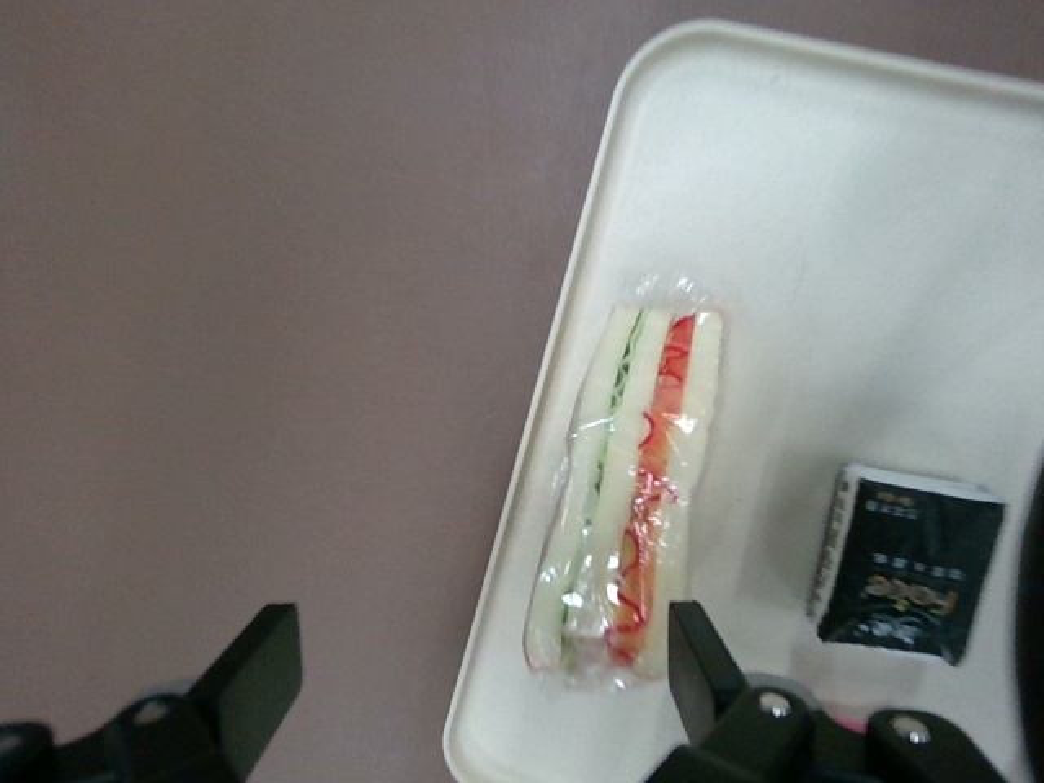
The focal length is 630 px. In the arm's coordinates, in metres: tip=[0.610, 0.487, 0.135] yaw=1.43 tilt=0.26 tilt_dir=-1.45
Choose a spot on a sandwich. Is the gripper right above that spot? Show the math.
Sandwich: pixel (628, 490)
Going straight down, the gripper lands at: (558, 494)
Offset right in the image ≈ 0.027 m
Offset up in the image ≈ 0.005 m
Image right, in the arm's axes = (cos(yaw), sin(yaw)) = (cos(1.43), sin(1.43)) = (0.140, 0.990)
Image up, in the arm's axes = (-sin(yaw), cos(yaw)) = (-0.990, 0.140)
Move = offset right × image right + offset up × image up = 0.027 × (0.140, 0.990) + 0.005 × (-0.990, 0.140) = (-0.001, 0.027) m
Goal = tip + move = (0.610, 0.487) + (-0.001, 0.027) = (0.609, 0.514) m
Distance to move = √((-0.001)² + 0.027²) = 0.027 m
Lined up (within 0.02 m)? 0.027 ≥ 0.02, so no
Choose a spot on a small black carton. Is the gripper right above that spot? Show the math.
Small black carton: pixel (906, 563)
Going straight down, the gripper lands at: (558, 494)
Offset right in the image ≈ 0.130 m
Offset up in the image ≈ -0.033 m
Image right, in the arm's axes = (cos(yaw), sin(yaw)) = (cos(1.43), sin(1.43)) = (0.140, 0.990)
Image up, in the arm's axes = (-sin(yaw), cos(yaw)) = (-0.990, 0.140)
Move = offset right × image right + offset up × image up = 0.130 × (0.140, 0.990) + (-0.033) × (-0.990, 0.140) = (0.051, 0.124) m
Goal = tip + move = (0.610, 0.487) + (0.051, 0.124) = (0.661, 0.611) m
Distance to move = √(0.051² + 0.124²) = 0.134 m
Lined up (within 0.02 m)? 0.134 ≥ 0.02, so no
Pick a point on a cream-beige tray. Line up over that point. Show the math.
Cream-beige tray: pixel (765, 196)
Going straight down, the gripper lands at: (558, 494)
Offset right in the image ≈ 0.074 m
Offset up in the image ≈ 0.108 m
Image right, in the arm's axes = (cos(yaw), sin(yaw)) = (cos(1.43), sin(1.43)) = (0.140, 0.990)
Image up, in the arm's axes = (-sin(yaw), cos(yaw)) = (-0.990, 0.140)
Move = offset right × image right + offset up × image up = 0.074 × (0.140, 0.990) + 0.108 × (-0.990, 0.140) = (-0.097, 0.088) m
Goal = tip + move = (0.610, 0.487) + (-0.097, 0.088) = (0.513, 0.575) m
Distance to move = √((-0.097)² + 0.088²) = 0.131 m
Lined up before the move (within 0.02 m)? 0.131 ≥ 0.02, so no
